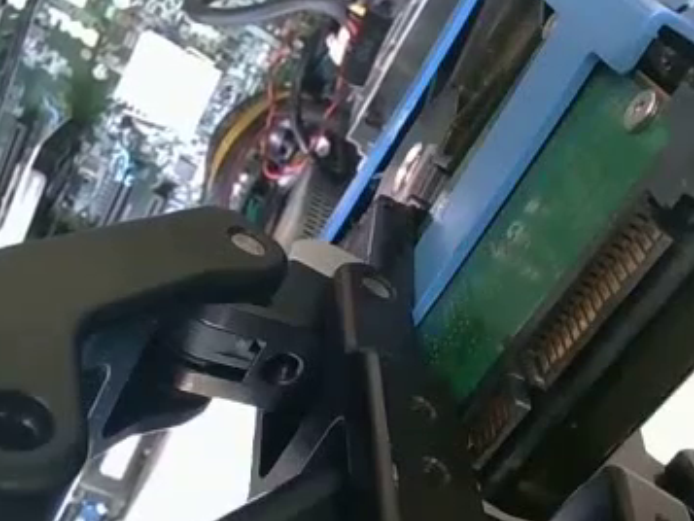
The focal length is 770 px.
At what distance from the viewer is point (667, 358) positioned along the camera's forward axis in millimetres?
95

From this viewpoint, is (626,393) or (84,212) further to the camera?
(84,212)

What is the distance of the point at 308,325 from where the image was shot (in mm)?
110

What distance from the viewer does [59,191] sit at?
457mm

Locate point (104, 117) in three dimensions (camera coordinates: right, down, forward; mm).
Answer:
(-136, -80, 452)

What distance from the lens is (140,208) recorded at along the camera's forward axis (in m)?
0.47

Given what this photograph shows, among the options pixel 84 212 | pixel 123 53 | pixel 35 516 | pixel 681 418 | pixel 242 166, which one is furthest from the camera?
pixel 681 418

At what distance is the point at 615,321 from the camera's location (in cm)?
9.5

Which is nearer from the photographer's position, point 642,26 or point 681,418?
point 642,26

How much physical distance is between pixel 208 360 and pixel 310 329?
0.048ft

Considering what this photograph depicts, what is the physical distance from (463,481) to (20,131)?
0.43 m

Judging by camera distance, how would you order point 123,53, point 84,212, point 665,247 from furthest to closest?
point 84,212 → point 123,53 → point 665,247

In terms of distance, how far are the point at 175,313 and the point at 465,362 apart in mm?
42

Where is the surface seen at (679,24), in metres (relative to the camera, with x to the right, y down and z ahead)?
(0.044, -0.031, 0.099)

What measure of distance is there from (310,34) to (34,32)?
0.486 ft

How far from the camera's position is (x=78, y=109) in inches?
17.79

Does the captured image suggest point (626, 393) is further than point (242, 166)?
No

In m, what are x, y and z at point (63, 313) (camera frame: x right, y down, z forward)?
(-0.029, 0.006, 0.081)

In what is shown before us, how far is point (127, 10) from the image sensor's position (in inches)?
16.66

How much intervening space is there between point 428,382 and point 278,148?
0.986 feet

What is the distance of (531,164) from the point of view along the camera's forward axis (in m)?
0.12

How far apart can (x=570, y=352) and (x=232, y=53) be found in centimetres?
36.4

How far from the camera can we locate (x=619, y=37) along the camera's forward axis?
0.346ft
